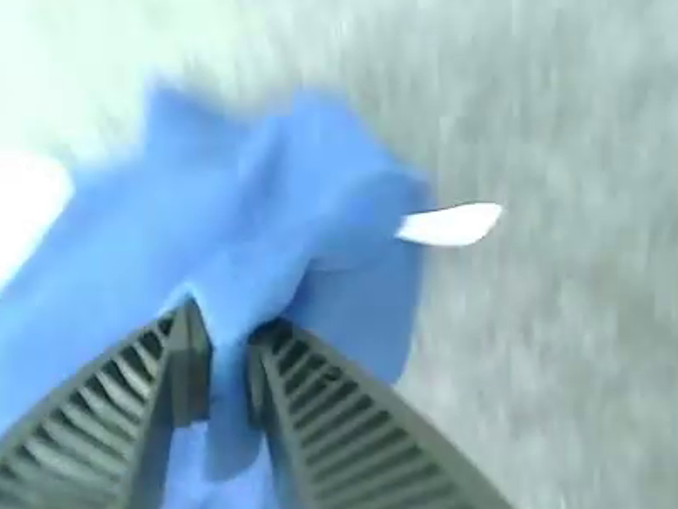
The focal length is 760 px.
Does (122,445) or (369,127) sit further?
(369,127)

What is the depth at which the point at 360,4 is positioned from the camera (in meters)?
0.307

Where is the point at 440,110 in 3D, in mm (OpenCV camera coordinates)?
(39, -56, 299)

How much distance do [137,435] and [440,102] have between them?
0.227m

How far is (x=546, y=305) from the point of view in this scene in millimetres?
288

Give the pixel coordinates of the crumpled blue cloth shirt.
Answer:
(251, 217)

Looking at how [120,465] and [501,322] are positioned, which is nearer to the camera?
[120,465]

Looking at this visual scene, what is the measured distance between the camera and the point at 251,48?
0.312m

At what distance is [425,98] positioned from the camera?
0.300 m

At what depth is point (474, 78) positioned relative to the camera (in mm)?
298

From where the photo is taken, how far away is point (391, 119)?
0.302 meters

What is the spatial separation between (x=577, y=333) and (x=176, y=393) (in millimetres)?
199

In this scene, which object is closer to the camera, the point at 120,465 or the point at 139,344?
the point at 120,465

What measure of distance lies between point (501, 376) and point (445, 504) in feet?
0.673

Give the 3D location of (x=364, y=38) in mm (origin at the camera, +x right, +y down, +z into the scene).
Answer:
(10, -87, 306)

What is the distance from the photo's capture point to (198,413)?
0.124 m

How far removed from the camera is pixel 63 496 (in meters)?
0.087

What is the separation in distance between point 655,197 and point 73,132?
23.4cm
